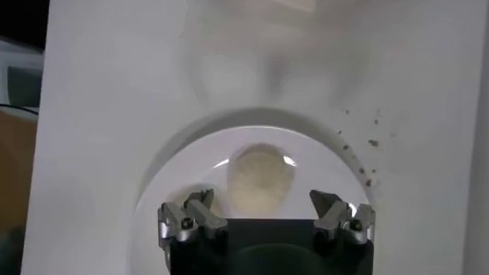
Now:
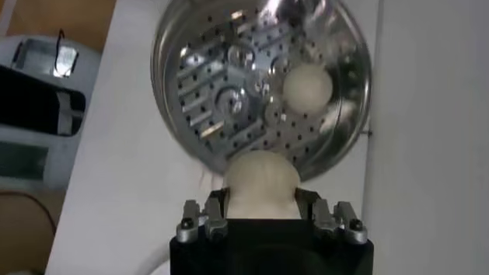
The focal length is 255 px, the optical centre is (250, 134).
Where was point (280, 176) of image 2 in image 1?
moved
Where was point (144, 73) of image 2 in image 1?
out of view
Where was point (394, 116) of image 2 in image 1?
out of view
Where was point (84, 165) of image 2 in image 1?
[63, 22]
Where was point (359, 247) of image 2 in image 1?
on the gripper
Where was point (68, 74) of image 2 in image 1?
out of view
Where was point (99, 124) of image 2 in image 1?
out of view
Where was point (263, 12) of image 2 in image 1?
out of view
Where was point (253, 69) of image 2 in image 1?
out of view
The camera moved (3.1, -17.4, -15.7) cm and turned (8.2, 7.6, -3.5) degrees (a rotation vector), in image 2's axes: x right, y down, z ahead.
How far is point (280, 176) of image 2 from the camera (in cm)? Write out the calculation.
Same point in image 1: it moved, so can't triangulate
Depth ~ 23.1 cm
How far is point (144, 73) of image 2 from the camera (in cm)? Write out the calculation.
Same point in image 1: out of view, so can't triangulate
Depth ~ 51.2 cm
